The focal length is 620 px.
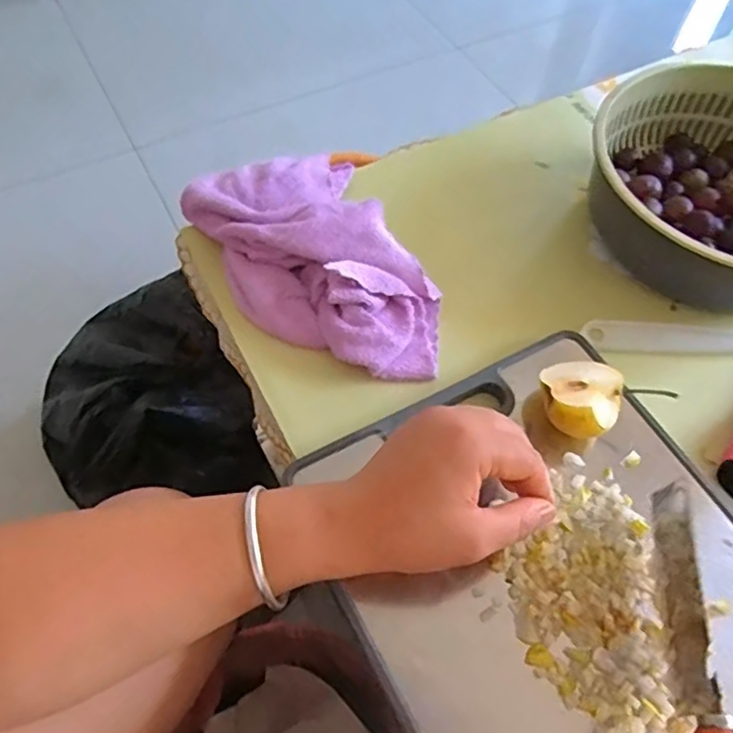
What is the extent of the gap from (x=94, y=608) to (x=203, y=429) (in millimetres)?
477

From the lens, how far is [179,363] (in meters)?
0.760

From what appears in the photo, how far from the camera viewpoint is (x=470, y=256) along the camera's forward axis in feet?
1.680

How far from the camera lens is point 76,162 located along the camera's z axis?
3.940 ft

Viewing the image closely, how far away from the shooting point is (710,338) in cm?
47.9

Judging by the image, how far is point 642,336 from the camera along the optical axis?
1.565 ft

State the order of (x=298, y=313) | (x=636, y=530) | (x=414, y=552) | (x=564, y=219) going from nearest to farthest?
(x=414, y=552)
(x=636, y=530)
(x=298, y=313)
(x=564, y=219)

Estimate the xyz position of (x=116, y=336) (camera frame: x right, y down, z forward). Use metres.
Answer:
(-0.344, -0.041, 0.845)

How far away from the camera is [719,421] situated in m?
0.441

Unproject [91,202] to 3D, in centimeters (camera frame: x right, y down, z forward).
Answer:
(-56.7, -33.9, 126.7)

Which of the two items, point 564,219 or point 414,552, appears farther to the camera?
point 564,219

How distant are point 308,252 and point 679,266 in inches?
11.06

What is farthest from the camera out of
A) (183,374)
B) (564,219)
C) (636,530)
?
(183,374)

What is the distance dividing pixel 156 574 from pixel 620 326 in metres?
0.372

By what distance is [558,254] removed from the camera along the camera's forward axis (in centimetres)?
52.6

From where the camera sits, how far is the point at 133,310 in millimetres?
842

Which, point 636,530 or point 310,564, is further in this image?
point 636,530

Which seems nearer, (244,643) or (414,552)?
(414,552)

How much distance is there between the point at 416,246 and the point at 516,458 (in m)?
0.235

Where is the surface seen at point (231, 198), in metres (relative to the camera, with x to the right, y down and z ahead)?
(-0.106, -0.132, 0.485)

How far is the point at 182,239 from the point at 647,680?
0.452 meters

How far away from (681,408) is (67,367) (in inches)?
31.12

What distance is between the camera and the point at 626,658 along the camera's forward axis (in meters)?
0.343
